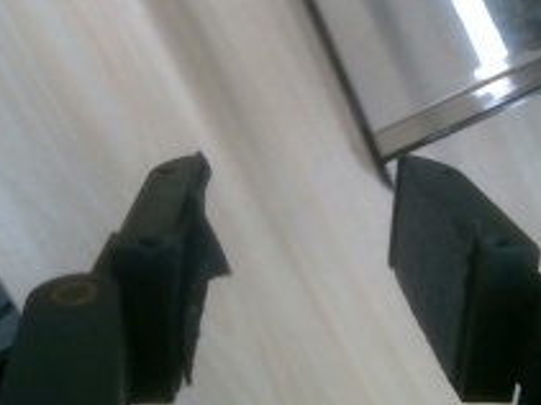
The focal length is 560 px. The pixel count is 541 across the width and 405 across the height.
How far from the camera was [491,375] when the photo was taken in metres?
0.077

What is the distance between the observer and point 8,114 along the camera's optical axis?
187mm

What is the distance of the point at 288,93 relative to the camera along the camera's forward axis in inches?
7.80

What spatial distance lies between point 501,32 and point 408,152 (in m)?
0.055

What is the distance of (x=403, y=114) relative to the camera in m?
0.205

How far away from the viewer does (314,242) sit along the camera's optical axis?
21.1 cm

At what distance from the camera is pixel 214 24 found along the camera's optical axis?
19.0 cm

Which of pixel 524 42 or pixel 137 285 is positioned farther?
pixel 524 42

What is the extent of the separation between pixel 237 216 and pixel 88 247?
2.15 inches

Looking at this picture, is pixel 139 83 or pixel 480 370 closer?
pixel 480 370

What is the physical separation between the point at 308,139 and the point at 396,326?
8.1 cm

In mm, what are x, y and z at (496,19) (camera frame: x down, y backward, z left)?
(-67, -201, -82)

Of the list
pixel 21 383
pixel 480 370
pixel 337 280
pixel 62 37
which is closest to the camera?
pixel 21 383

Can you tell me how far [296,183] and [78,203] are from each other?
3.10 inches

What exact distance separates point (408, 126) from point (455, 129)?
0.018 m

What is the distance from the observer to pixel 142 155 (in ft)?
0.643

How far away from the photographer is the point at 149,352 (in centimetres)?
7.6

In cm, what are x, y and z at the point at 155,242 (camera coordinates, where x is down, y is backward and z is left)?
(0.5, -7.6, 1.6)

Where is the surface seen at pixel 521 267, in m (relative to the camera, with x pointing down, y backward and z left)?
(0.008, -0.072, -0.032)

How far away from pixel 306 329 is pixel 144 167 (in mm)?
87

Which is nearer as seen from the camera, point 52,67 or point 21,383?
point 21,383

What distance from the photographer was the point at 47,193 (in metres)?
0.195

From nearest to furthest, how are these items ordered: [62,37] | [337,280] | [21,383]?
1. [21,383]
2. [62,37]
3. [337,280]
